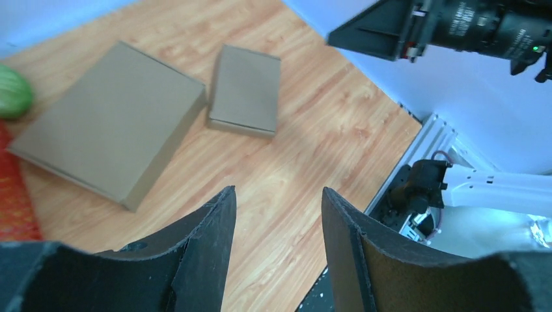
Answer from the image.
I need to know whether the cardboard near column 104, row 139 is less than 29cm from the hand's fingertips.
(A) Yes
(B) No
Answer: B
